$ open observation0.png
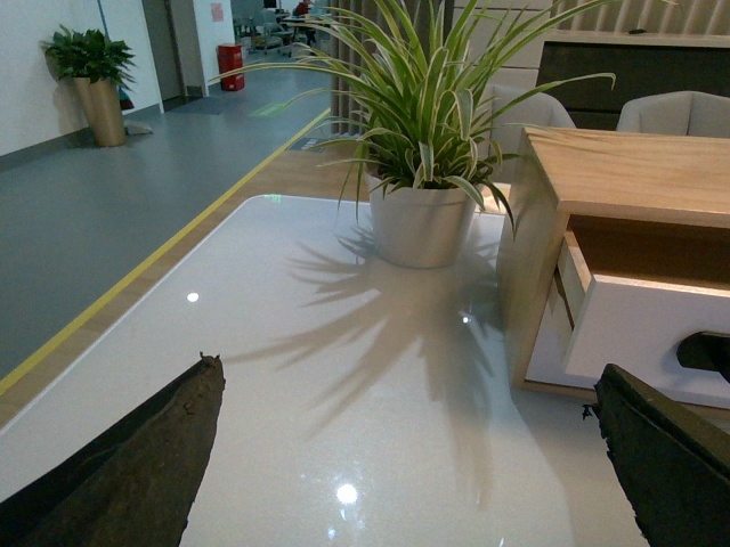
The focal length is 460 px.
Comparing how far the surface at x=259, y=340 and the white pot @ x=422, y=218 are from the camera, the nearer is the surface at x=259, y=340.
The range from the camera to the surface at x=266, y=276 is 66.3 cm.
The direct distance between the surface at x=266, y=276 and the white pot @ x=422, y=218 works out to 23.9 cm.
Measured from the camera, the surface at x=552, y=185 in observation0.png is 38.9 cm away.
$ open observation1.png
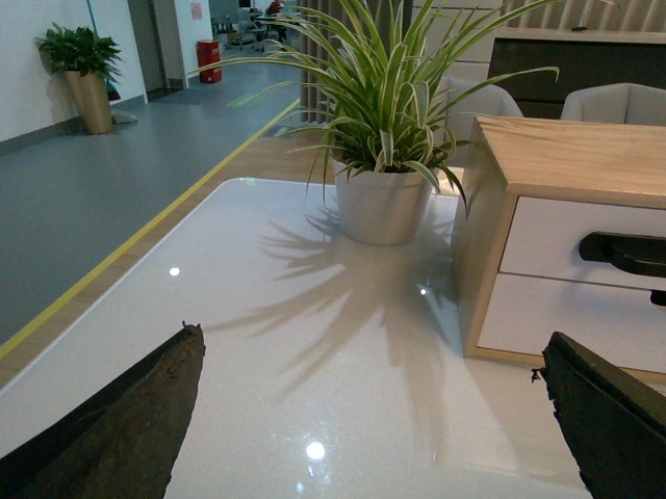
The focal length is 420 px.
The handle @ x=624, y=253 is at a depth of 35.1 cm.
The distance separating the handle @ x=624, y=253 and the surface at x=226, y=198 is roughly 68.4 cm.
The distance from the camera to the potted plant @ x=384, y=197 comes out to 62.2 cm.
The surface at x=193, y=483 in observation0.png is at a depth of 8.6 cm.
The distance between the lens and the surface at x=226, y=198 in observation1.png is 84.0 cm.
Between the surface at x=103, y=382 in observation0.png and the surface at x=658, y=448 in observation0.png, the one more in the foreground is the surface at x=658, y=448 in observation0.png.
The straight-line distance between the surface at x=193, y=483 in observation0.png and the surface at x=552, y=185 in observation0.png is 37.9 cm.
